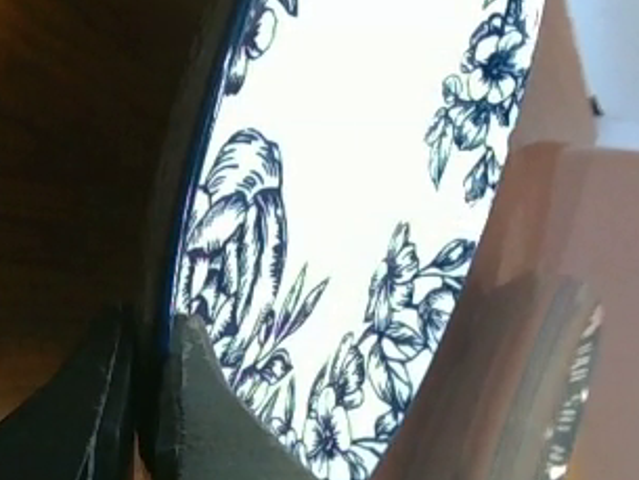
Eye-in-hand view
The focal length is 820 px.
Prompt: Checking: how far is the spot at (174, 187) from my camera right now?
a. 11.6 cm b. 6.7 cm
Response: a. 11.6 cm

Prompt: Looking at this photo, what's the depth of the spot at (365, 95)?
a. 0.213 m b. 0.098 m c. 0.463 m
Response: a. 0.213 m

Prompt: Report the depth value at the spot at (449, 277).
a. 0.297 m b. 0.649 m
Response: a. 0.297 m

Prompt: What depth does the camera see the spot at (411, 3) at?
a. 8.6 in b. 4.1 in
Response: a. 8.6 in

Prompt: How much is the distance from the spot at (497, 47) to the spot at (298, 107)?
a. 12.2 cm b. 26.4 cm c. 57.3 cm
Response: a. 12.2 cm

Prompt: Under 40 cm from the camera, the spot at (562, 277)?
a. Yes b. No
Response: b. No

